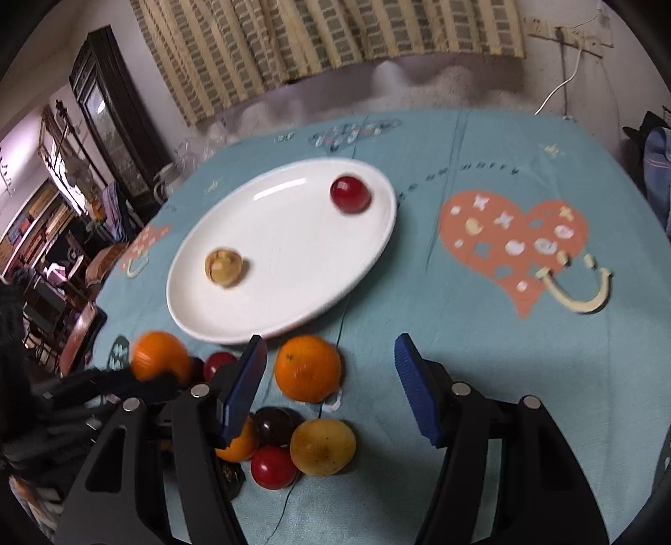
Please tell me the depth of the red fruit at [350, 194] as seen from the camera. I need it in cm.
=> ~24.1 centimeters
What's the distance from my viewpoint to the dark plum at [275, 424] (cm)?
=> ~13.3 centimeters
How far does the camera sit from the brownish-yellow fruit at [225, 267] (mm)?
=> ~232 millimeters
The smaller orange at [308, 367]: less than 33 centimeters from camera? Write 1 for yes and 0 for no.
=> 1
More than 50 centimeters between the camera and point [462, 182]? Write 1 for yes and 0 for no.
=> 0
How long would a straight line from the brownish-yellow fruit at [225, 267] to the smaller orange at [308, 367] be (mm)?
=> ~139 millimeters
